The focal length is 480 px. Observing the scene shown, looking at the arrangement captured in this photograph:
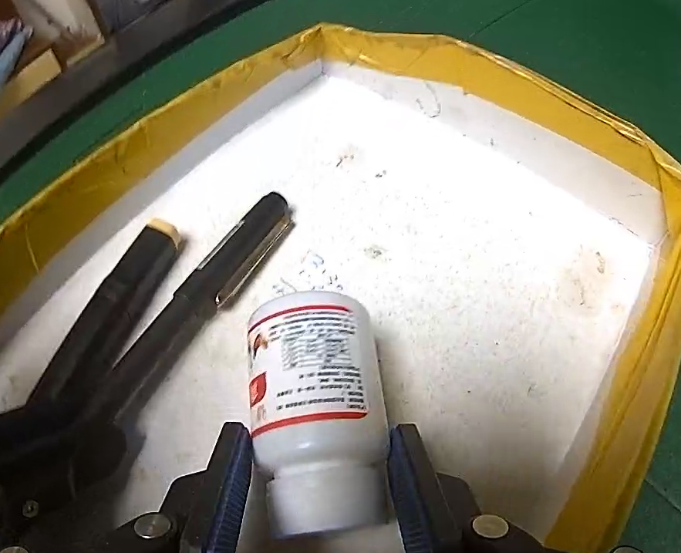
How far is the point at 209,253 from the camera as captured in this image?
0.16 metres

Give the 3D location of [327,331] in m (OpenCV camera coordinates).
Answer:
(-0.003, 0.014, 0.120)

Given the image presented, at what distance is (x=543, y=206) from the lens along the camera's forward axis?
6.51 inches

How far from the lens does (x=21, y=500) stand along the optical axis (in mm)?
94

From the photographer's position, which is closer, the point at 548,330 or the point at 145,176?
the point at 548,330

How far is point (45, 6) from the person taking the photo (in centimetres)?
123.0

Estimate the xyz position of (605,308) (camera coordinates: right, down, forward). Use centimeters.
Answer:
(8.9, 0.9, 14.3)

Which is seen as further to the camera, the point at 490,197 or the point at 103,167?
the point at 490,197

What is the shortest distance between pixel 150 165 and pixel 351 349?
105 millimetres

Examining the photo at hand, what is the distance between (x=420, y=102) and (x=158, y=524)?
0.18 m

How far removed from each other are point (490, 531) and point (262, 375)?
0.220 ft

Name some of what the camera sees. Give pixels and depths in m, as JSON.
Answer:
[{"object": "yellow-taped white tray", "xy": [662, 301], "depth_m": 0.118}]

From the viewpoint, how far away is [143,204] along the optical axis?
170 millimetres

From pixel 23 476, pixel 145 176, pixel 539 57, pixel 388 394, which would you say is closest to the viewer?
pixel 23 476

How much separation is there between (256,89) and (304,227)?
6.8cm

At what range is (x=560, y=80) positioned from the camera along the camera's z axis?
0.721 ft

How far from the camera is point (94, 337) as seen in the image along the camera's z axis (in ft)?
0.45

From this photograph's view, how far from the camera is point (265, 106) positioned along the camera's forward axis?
0.637 ft
